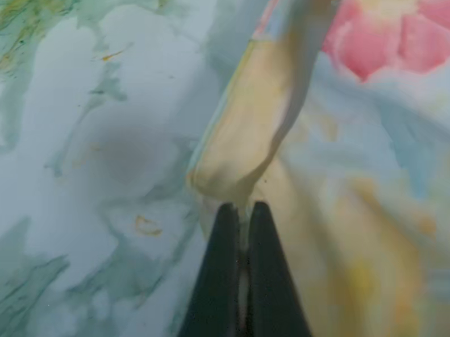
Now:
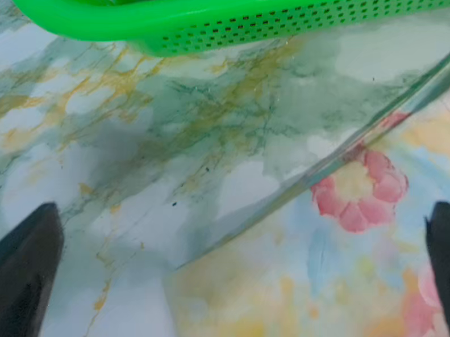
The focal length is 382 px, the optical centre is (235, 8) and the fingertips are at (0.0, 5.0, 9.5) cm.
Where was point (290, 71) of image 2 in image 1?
out of view
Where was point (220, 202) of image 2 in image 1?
[35, 68]
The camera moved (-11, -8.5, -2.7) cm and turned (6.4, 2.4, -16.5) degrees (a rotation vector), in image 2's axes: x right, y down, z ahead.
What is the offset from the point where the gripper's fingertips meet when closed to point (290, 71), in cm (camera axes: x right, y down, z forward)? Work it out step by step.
Same point in image 1: out of view, so can't triangulate
Estimated depth ~ 25.6 cm
Right of the camera ~ 3.6 cm
Down from the camera ~ 4.0 cm
Offset = (right, down, depth) - fingertips = (3.6, 4.0, 25.6) - (0.0, 5.0, 9.5) = (3.6, -1.0, 16.1) cm
If I closed now, would that point be between the fingertips? no
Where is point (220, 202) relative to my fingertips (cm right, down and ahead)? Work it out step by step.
Same point in image 1: (35, 68)
Lens distortion: small
Without the rotation = (35, 68) rotated by (-6.4, -2.4, 16.5) degrees = (-5, 49)
Parallax in x = -5 - 220 = -225 px
Pixels from centre = -5 - 235 = -240 px
Depth = (focal length * move right - pixels from centre * move ahead) / parallax = (382 * (-11) - (-240) * (-2.7)) / (-225) = (-4202 - 648) / (-225) = -4850 / (-225) = 21.6 cm
Right of the camera ~ -0.9 cm
Down from the camera ~ 10.3 cm
Offset = (right, down, depth) - fingertips = (-0.9, 10.3, 21.6) - (0.0, 5.0, 9.5) = (-0.9, 5.3, 12.1) cm
If I closed now, would that point be between the fingertips? no
